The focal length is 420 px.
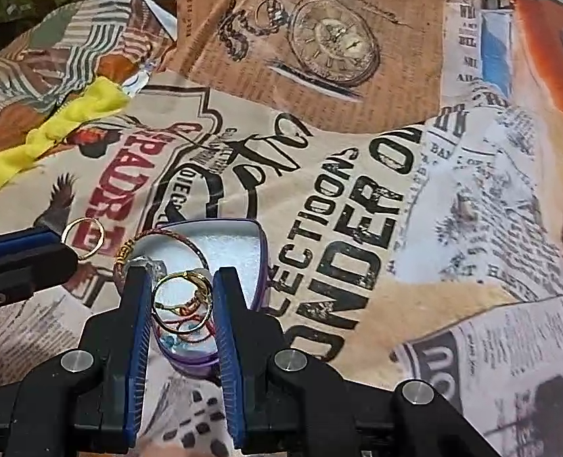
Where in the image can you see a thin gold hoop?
(84, 236)

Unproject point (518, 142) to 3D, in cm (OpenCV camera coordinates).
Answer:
(23.3, -7.2, 35.1)

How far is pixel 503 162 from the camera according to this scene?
334 millimetres

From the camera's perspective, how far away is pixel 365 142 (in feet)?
1.12

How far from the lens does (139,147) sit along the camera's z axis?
1.122 ft

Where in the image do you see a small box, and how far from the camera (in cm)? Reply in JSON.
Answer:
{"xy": [236, 249], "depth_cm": 26.8}

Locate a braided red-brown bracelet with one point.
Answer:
(162, 236)

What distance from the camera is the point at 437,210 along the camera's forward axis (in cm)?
30.6

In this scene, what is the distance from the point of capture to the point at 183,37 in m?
0.53

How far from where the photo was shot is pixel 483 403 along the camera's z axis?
19.5 cm

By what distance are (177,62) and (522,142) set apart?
407 millimetres

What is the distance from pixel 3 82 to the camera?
725 millimetres

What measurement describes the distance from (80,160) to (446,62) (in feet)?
1.61

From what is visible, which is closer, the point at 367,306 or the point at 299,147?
the point at 367,306

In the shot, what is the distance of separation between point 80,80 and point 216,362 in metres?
0.80

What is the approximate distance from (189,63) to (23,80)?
554mm

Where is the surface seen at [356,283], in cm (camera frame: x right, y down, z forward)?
(5.0, 3.7, 27.4)

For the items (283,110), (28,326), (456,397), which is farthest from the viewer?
(283,110)

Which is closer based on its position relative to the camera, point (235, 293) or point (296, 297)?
point (235, 293)

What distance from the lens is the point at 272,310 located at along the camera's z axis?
26.9cm
